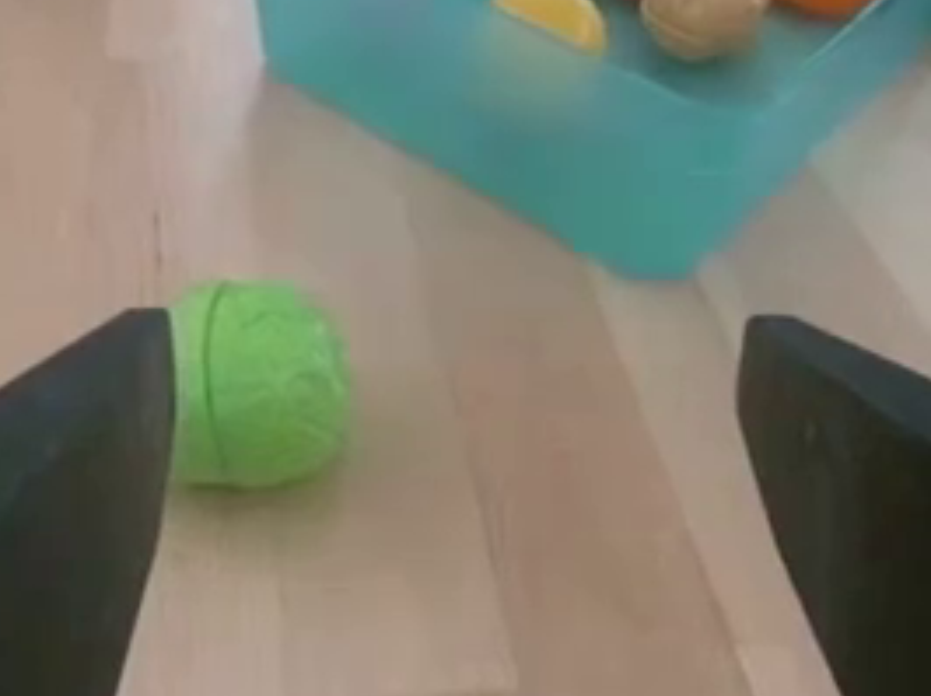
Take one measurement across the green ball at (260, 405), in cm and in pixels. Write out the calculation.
True span ~ 4.5 cm
Opposite edges: (260, 285), (260, 487)
Span in pixels = 487 - 285 = 202 px
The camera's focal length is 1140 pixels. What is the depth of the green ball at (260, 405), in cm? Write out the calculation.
Depth = focal length * true span / span in pixels = 1140 * 4.5 / 202 = 25.4 cm
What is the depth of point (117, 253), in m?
0.325
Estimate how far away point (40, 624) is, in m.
0.075
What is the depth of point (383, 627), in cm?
24.2
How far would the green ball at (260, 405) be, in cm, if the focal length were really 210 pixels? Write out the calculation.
Depth = focal length * true span / span in pixels = 210 * 4.5 / 202 = 4.7 cm
